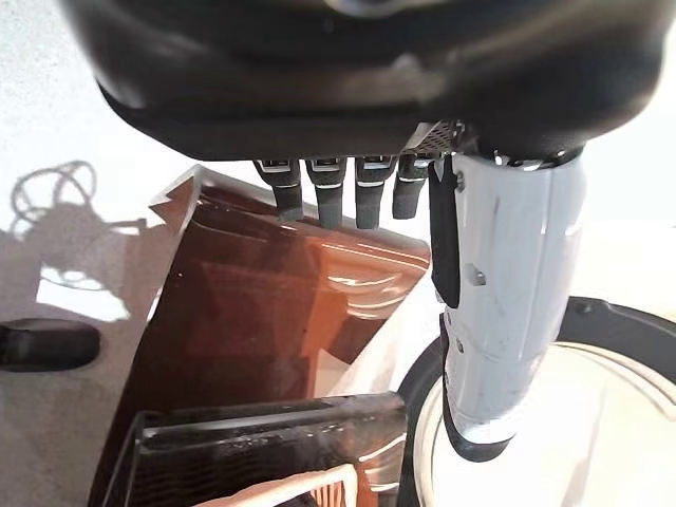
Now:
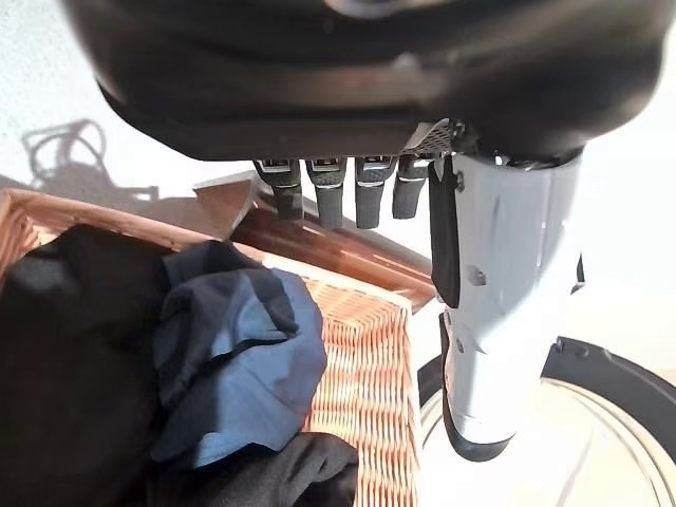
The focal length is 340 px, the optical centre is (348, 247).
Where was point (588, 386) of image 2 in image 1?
[596, 342]
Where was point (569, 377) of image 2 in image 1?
[576, 338]
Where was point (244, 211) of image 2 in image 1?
[190, 214]
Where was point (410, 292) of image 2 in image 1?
[398, 277]
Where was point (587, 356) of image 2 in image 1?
[589, 311]
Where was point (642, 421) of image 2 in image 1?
[659, 370]
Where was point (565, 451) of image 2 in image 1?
[582, 414]
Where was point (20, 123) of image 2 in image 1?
out of view
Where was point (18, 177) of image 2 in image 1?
out of view
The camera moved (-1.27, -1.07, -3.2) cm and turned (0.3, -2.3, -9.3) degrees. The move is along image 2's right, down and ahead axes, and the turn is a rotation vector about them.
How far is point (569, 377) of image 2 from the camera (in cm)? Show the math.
Same point in image 1: (576, 338)
Lens distortion: small
Without the rotation = (576, 338) rotated by (-0.3, 2.3, 9.3) degrees = (578, 380)
Shift in x = 578 - 569 = 9 px, too small to triangulate
Estimated depth ~ 40.7 cm
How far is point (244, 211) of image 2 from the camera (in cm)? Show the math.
Same point in image 1: (190, 214)
Lens distortion: small
Without the rotation = (190, 214) rotated by (-0.3, 2.3, 9.3) degrees = (213, 193)
Shift in x = 213 - 244 = -31 px
Pixels from centre = 213 - 348 = -135 px
Depth = (focal length * move right - pixels from centre * move ahead) / shift = (340 * (-1.27) - (-135) * (-3.2)) / (-31) = (-431.8 - 432) / (-31) = -863.8 / (-31) = 27.9 cm
